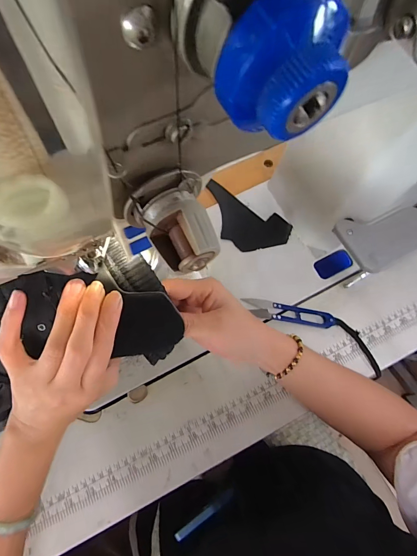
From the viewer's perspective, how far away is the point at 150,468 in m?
0.34

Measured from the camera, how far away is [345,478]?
19.15 inches

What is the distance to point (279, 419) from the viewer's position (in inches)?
14.58

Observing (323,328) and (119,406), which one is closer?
(119,406)

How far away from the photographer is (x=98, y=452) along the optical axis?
0.35m

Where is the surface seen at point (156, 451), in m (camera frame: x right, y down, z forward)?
(-0.061, 0.203, 0.353)

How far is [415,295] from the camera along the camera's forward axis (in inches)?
17.51

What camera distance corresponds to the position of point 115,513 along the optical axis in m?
0.32

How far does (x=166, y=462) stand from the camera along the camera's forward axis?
34.6cm

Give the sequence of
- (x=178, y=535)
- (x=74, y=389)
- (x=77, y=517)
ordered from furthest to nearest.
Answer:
(x=178, y=535), (x=77, y=517), (x=74, y=389)

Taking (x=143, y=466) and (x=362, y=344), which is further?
(x=362, y=344)

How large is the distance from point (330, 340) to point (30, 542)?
0.42 meters

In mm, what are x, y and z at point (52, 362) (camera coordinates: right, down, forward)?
(-107, 58, 205)

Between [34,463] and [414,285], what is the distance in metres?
0.49

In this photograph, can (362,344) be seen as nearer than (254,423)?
No

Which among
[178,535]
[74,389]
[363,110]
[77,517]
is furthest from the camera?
[178,535]

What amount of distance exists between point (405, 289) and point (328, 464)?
0.30 m

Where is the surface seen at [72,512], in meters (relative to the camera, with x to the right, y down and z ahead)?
(-0.151, 0.260, 0.324)

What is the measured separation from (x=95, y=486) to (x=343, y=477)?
379 millimetres

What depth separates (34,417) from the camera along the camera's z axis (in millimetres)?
238

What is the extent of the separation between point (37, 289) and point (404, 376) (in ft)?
4.66

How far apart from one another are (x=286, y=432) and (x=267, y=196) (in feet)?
1.31

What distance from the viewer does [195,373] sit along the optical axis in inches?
15.40
